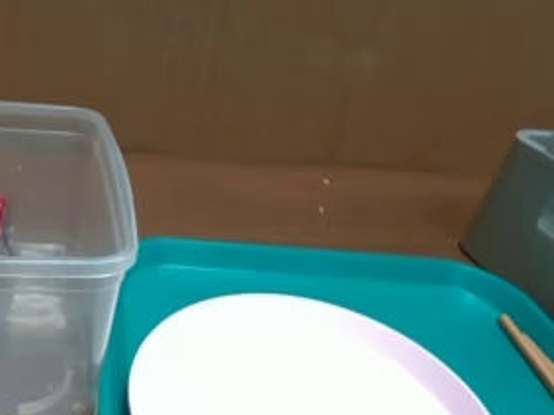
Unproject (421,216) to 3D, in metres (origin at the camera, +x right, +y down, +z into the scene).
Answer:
(0.128, 0.009, 0.618)

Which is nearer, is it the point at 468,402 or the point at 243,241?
the point at 468,402

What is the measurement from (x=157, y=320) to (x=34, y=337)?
0.137 m

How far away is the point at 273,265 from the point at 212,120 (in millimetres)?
208

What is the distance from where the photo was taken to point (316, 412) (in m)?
0.340

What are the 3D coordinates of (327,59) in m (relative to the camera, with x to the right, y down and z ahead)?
(0.044, -0.137, 0.625)

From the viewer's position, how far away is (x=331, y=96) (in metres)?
0.643

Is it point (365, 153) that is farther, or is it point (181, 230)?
point (365, 153)

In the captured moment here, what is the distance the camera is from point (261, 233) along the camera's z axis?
520mm

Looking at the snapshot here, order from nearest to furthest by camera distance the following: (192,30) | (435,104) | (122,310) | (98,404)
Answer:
(98,404), (122,310), (192,30), (435,104)

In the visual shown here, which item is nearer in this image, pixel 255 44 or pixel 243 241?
pixel 243 241

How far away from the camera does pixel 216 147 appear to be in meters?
0.633

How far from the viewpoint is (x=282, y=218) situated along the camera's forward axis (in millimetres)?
553

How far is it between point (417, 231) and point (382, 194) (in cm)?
7.1

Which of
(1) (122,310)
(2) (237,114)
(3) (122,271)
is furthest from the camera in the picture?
(2) (237,114)

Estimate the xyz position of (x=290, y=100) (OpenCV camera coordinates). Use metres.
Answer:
(0.010, -0.102, 0.633)

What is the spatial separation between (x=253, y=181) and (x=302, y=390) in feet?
0.951

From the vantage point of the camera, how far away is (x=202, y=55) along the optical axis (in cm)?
58.6

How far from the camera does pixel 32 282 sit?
23.4 centimetres

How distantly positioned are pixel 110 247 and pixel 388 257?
26.1 centimetres

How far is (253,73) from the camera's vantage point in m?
0.608

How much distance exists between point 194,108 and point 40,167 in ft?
0.794

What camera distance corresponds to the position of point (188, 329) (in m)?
0.348
